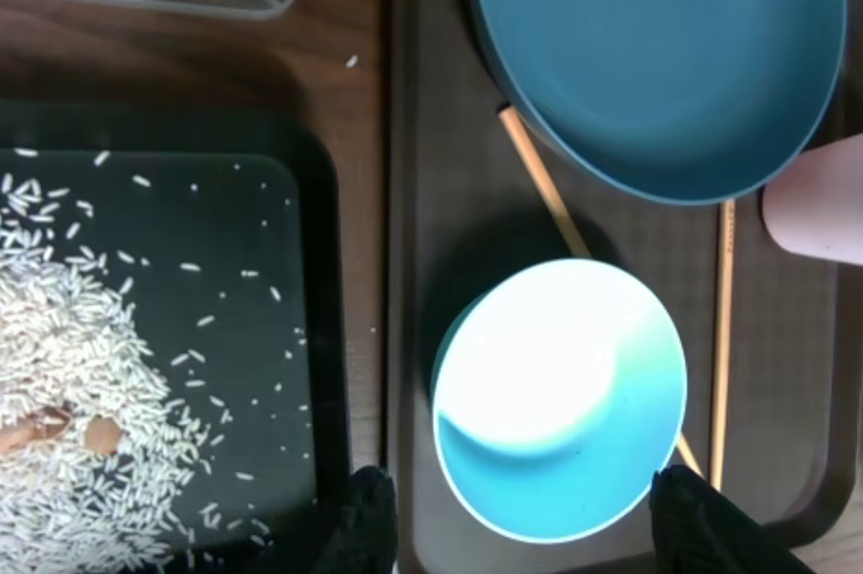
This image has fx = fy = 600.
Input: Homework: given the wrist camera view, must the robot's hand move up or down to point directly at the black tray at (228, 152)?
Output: Up.
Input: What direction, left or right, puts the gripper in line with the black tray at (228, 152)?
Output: Left.
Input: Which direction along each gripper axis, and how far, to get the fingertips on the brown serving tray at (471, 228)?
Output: Left by 22 millimetres, then down by 28 millimetres, then forward by 193 millimetres.
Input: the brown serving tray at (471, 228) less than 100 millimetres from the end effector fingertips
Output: No.
